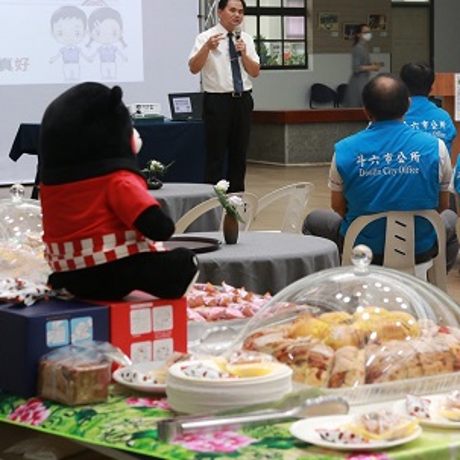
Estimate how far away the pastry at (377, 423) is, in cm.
237.7
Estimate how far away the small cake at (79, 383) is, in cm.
274.8
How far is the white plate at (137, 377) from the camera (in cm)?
280.9
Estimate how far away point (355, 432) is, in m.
2.396
